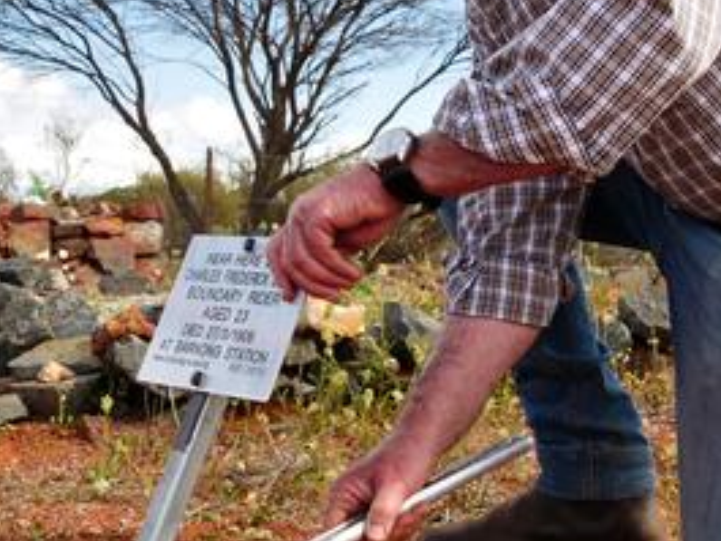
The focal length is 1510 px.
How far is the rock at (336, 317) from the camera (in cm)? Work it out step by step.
Edges: (299, 318), (367, 324)
Physical span ≈ 25.6 cm
Span in the image = √((367 − 299)² + (324 − 318)²) = 68 px
Distance from the camera = focal length × physical span ÷ span in the image = 1510 × 25.6 ÷ 68 = 568.5 cm
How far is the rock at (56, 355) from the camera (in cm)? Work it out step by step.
Edges: (6, 368), (99, 358)
Physical span ≈ 37.0 cm
Span in the image = √((99 − 6)² + (368 − 358)²) = 94 px
Distance from the camera = focal length × physical span ÷ span in the image = 1510 × 37.0 ÷ 94 = 594.4 cm
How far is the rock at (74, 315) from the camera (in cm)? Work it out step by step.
Edges: (43, 315), (99, 315)
Physical span ≈ 25.3 cm
Span in the image = 99 − 43 = 56 px
Distance from the camera = focal length × physical span ÷ span in the image = 1510 × 25.3 ÷ 56 = 682.2 cm
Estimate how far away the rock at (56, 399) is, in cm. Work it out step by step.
Edges: (7, 390), (105, 380)
Physical span ≈ 36.6 cm
Span in the image = √((105 − 7)² + (390 − 380)²) = 99 px
Distance from the camera = focal length × physical span ÷ span in the image = 1510 × 36.6 ÷ 99 = 558.2 cm
